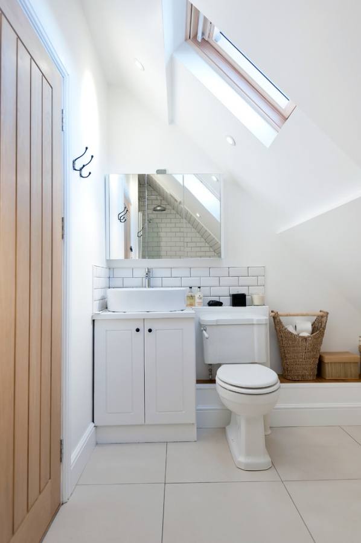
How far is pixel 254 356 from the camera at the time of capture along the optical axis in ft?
8.18

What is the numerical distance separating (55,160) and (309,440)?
88.2 inches

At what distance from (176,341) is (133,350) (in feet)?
0.94

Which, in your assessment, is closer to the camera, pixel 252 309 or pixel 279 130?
pixel 279 130

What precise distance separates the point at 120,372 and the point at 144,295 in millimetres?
516

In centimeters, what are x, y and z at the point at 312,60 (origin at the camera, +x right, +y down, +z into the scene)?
(47, -76, 128)

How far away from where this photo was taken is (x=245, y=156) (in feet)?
8.00

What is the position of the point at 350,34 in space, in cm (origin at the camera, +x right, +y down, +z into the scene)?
(51, -72, 108)

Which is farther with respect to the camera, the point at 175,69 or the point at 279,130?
the point at 175,69

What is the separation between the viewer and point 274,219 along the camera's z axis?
285 cm

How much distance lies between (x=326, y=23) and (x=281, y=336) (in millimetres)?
2037

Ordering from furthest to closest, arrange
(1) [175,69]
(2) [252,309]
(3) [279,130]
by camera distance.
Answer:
1. (2) [252,309]
2. (1) [175,69]
3. (3) [279,130]

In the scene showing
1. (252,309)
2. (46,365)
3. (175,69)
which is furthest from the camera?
(252,309)

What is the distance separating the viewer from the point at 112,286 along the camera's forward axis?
2928 mm

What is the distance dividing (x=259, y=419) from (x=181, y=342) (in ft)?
2.14

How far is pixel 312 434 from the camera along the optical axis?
95.0 inches

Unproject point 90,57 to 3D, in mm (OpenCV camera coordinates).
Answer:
(-598, -1427, 2379)

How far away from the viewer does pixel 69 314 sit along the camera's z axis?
5.85ft

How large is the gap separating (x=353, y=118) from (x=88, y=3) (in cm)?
175

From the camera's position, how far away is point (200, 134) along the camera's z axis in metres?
2.80

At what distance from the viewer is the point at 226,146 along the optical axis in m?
2.59

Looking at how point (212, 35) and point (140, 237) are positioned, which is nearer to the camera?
point (212, 35)

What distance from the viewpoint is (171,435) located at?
7.65 ft
